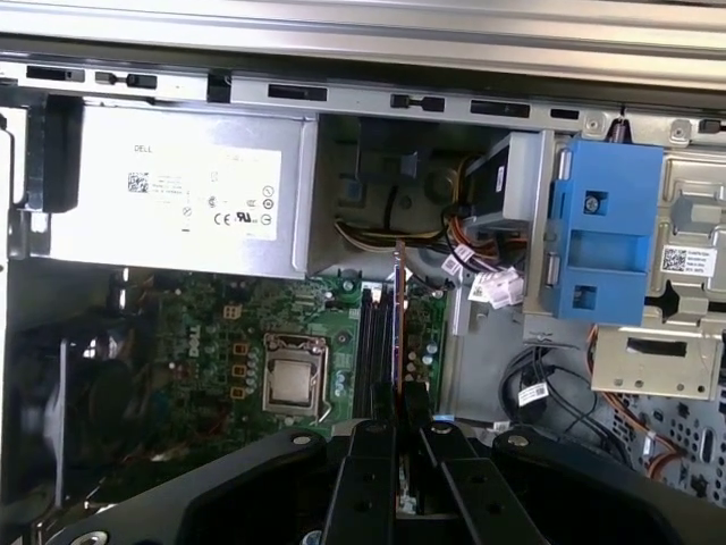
Prompt: Tell me if the blue drive bracket would slide into a 1 inch opening without touching the sides. (yes/no)
Response: no

Prompt: How long is the blue drive bracket, measured along its longest visible side? In inches, please. Answer in a sentence.
Response: The real-world length of the blue drive bracket comes to approximately 3.2 inches.

